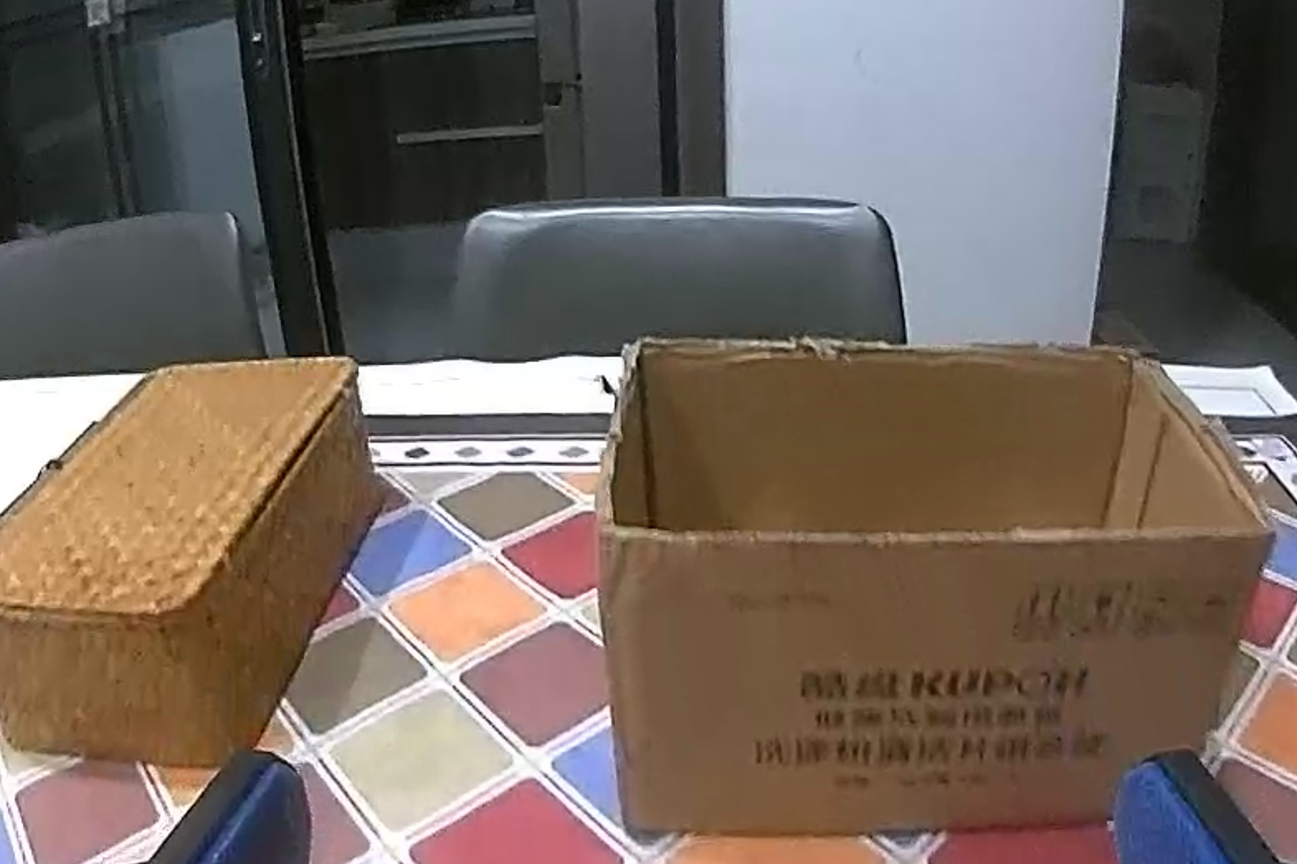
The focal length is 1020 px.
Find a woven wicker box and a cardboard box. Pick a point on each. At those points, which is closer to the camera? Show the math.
Woven wicker box: at (141, 607), depth ≈ 37.1 cm
Cardboard box: at (893, 585), depth ≈ 31.4 cm
Compare the depths: 31.4 < 37.1
Closer to the camera: cardboard box
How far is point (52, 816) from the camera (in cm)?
37.8
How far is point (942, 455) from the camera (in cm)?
45.2
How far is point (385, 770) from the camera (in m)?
0.419
